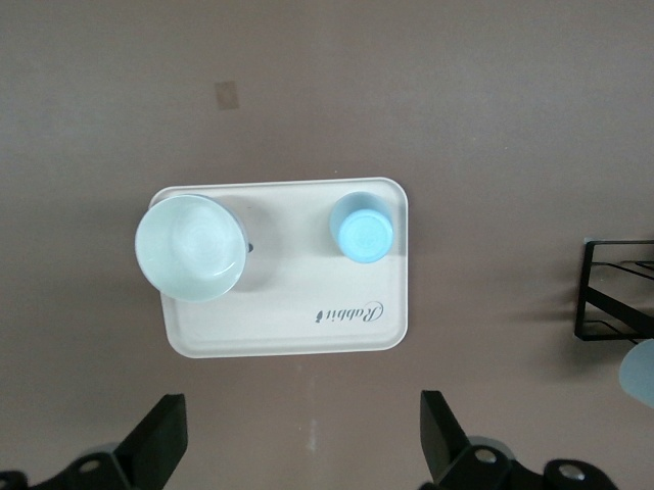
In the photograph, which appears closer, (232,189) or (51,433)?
(232,189)

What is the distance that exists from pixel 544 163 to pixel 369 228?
0.240m

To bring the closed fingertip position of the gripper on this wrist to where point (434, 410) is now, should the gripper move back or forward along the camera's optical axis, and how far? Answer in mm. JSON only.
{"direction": "back", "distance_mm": 33}

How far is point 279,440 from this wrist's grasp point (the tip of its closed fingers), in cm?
44.3

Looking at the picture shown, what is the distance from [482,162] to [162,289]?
0.394 meters

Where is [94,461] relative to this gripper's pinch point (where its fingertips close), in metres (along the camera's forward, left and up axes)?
(-0.061, 0.052, 0.006)

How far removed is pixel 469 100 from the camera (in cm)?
44.6

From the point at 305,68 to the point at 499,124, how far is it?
23.0cm

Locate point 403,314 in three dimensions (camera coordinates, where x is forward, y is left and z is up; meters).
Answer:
(0.507, -0.093, -0.084)

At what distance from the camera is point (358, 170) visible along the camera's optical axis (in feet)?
1.526

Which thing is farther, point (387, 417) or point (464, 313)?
point (387, 417)

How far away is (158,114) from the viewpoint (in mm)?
448

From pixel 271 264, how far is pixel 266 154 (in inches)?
5.23

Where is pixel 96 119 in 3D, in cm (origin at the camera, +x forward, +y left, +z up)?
(44.9, 26.7, 14.8)

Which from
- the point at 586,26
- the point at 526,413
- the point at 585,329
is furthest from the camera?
the point at 526,413

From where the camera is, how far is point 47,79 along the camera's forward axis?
43.8 cm

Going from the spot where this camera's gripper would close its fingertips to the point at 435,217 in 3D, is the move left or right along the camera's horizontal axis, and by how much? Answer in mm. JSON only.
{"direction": "right", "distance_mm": 138}

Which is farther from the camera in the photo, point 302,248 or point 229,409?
point 229,409

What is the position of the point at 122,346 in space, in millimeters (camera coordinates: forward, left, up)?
(517, 273, -128)

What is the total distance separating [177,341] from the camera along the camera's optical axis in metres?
0.514

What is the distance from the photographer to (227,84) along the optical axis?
44.1cm

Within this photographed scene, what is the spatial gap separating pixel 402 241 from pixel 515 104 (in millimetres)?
202

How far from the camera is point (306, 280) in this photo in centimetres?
49.5

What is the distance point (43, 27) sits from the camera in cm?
42.6

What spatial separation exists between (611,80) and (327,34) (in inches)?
12.73

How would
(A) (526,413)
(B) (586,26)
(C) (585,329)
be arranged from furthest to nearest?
(A) (526,413) > (C) (585,329) > (B) (586,26)

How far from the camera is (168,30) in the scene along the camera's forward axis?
427 mm
